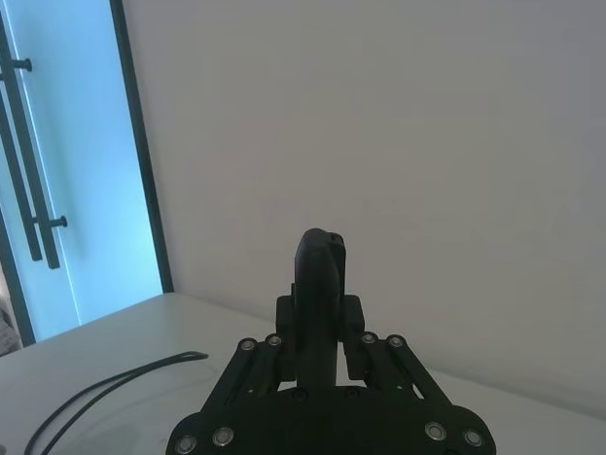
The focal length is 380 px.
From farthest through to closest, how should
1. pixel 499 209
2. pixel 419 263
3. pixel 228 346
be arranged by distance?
pixel 228 346
pixel 419 263
pixel 499 209

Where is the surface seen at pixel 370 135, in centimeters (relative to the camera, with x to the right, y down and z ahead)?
(8.4, -11.5, 47.9)

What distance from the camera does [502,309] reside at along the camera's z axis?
42.5cm

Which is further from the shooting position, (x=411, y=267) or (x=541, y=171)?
(x=411, y=267)

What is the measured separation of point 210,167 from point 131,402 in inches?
15.24

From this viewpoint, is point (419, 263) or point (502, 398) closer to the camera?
point (502, 398)

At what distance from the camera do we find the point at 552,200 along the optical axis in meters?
0.373

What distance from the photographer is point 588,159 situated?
13.72 inches

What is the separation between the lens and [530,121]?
370 mm

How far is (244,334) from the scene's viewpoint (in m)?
0.592

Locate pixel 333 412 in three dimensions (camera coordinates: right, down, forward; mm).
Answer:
(8, 52, 106)

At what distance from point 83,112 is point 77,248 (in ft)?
1.499

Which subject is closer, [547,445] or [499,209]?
[547,445]

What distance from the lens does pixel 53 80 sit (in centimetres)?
108.5

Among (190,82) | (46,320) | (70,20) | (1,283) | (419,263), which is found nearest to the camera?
(419,263)

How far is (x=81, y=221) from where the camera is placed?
1166mm

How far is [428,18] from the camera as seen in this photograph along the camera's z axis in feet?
1.343

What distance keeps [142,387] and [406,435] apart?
454 mm

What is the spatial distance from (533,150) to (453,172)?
0.263 feet

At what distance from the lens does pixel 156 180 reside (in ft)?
2.560

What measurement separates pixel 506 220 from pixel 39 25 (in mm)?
1294

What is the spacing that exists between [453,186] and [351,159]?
135 millimetres

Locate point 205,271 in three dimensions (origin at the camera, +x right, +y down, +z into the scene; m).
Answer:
(-0.189, 0.086, 0.744)
